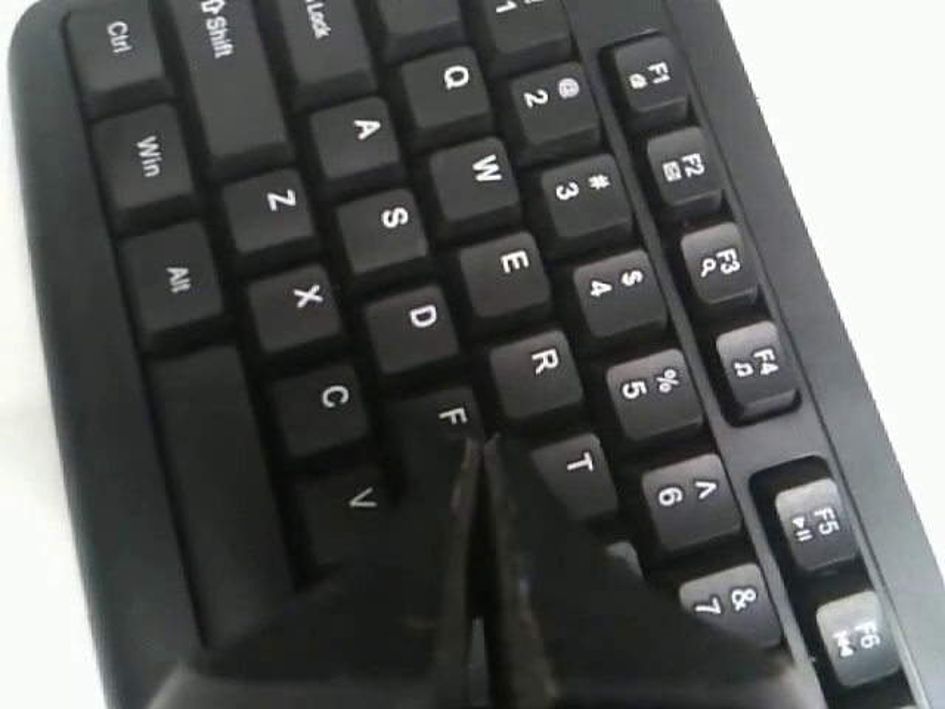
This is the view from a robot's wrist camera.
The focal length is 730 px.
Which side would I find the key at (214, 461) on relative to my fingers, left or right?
left

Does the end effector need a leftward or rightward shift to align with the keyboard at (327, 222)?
left

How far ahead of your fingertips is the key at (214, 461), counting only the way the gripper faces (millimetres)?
11

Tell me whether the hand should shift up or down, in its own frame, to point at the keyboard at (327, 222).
up

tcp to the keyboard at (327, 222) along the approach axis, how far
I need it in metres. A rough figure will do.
0.03

